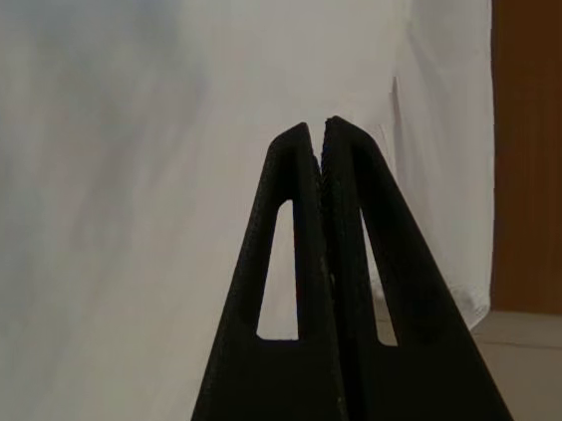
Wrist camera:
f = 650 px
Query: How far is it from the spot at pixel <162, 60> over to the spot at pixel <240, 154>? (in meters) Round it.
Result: Around 0.07 m.
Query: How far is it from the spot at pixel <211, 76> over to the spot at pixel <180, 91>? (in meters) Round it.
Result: Around 0.02 m.
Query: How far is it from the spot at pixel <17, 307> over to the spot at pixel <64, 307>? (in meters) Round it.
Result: Around 0.02 m.
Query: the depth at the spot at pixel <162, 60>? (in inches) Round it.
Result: That's 7 in.
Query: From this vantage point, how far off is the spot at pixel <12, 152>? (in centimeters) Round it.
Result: Maybe 14 cm.
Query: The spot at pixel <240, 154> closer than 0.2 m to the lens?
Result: No.
